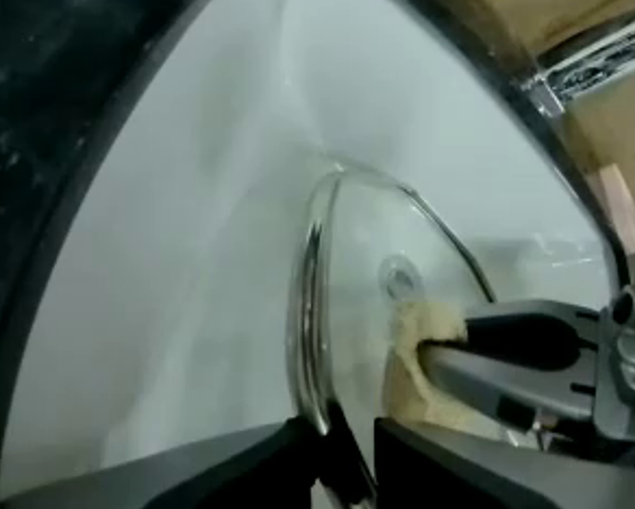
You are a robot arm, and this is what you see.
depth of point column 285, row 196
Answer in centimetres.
Roughly 20.9 cm.
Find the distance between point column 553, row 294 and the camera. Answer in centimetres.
Roughly 32.0 cm.
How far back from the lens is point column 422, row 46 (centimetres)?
Roughly 17.2 cm.
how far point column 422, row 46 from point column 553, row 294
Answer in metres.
Roughly 0.306 m.
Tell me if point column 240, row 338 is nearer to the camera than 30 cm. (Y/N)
Y.
